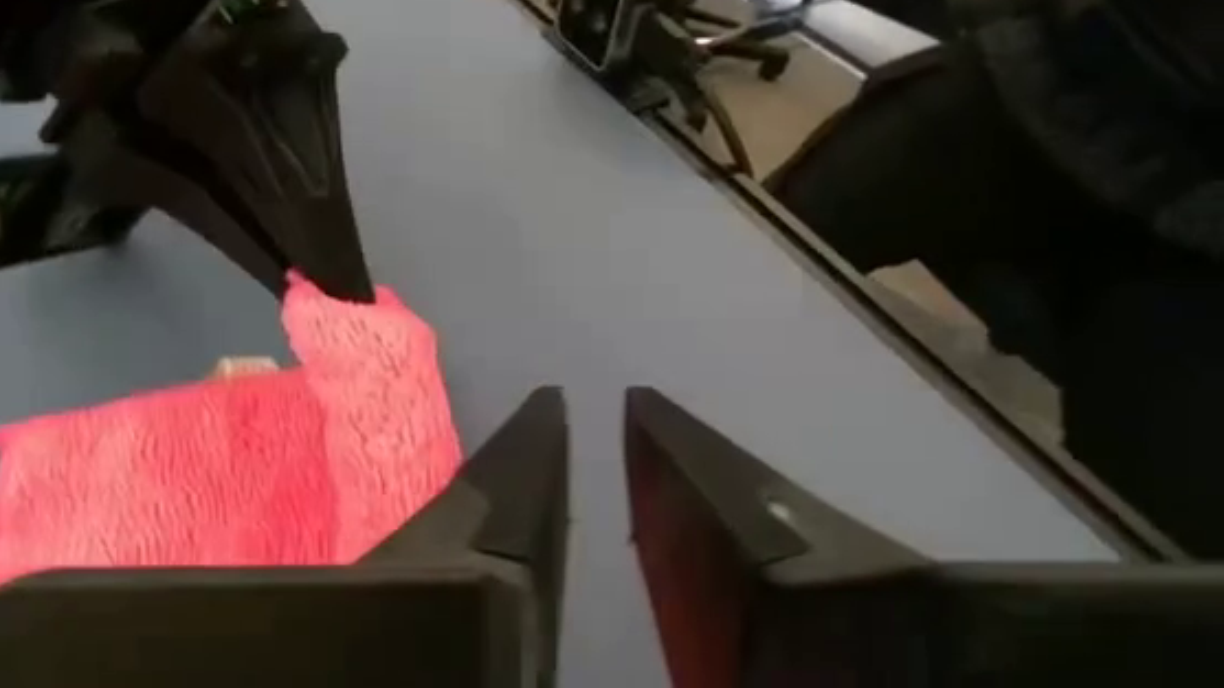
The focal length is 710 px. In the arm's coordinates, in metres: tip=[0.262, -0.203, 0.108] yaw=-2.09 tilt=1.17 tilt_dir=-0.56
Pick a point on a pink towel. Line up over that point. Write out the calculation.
Pink towel: pixel (249, 469)
Going straight down, the gripper lands at: (530, 674)
Gap right in the image ≈ -0.084 m
Gap up in the image ≈ 0.052 m
Image right, in the arm's axes = (cos(yaw), sin(yaw)) = (cos(-2.09), sin(-2.09)) = (-0.496, -0.868)
Image up, in the arm's axes = (-sin(yaw), cos(yaw)) = (0.868, -0.496)
Move = gap right × image right + gap up × image up = -0.084 × (-0.496, -0.868) + 0.052 × (0.868, -0.496) = (0.087, 0.047) m
New position = tip + move = (0.262, -0.203) + (0.087, 0.047) = (0.349, -0.156) m
Length of the move = √(0.087² + 0.047²) = 0.099 m
Lined up before the move (within 0.02 m)? 0.099 ≥ 0.02, so no
